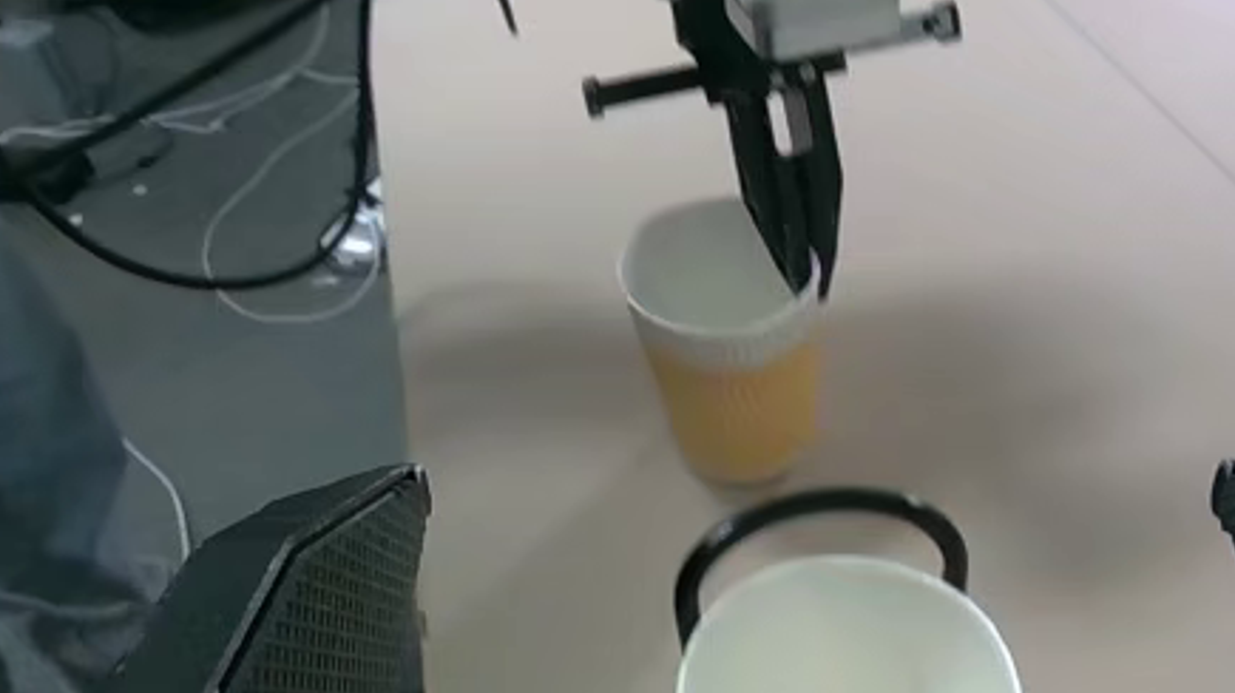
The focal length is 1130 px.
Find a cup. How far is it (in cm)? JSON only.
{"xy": [714, 390], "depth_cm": 38.4}
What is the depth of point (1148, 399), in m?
0.435
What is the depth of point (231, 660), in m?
0.067
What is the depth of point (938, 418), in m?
0.432
